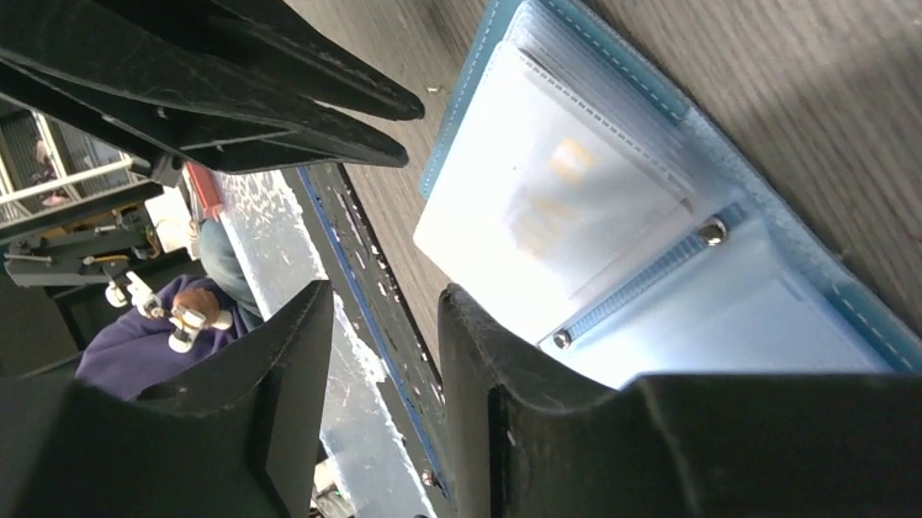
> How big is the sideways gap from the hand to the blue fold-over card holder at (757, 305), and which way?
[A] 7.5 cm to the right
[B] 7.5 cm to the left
[A]
